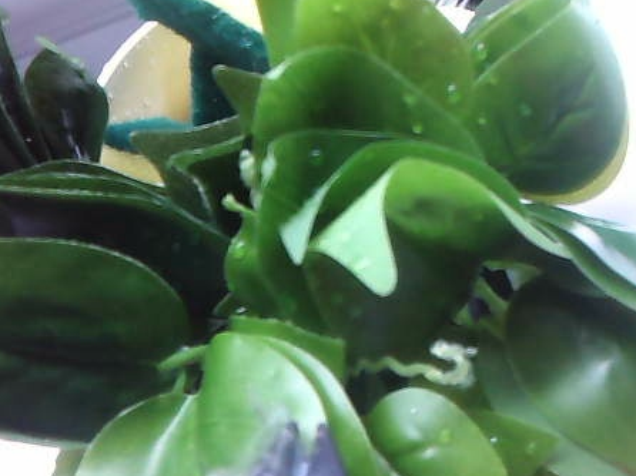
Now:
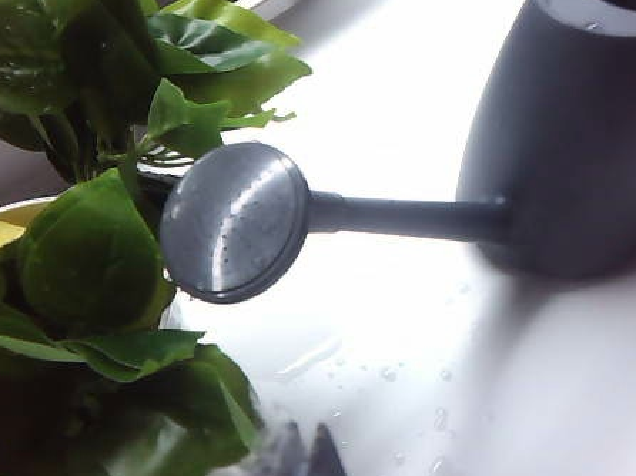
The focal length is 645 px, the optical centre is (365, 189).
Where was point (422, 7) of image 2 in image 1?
out of view
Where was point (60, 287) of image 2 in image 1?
[502, 125]
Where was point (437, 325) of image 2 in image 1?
out of view
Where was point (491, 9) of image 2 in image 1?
out of view
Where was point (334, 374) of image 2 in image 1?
hidden
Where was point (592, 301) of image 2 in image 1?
out of view
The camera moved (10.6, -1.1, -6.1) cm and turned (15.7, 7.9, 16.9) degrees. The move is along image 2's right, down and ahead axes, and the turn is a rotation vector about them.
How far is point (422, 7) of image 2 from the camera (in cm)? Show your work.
In image 1: out of view, so can't triangulate
Depth ≈ 66.7 cm
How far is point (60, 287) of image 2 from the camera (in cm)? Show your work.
In image 1: (502, 125)
Lens distortion: small
Corrected for the turn = (502, 125) rotated by (-15.7, -7.9, -16.9) degrees = (414, 277)
Shift in x = 414 - 60 = 354 px
Pixels from centre = 414 - 365 = 49 px
Depth = (focal length · move right - pixels from centre · move ahead) / shift = (645 · 10.6 - 49 · (-6.1)) / 354 = (6837 - (-298.9)) / 354 = 7135.9 / 354 = 20.2 cm
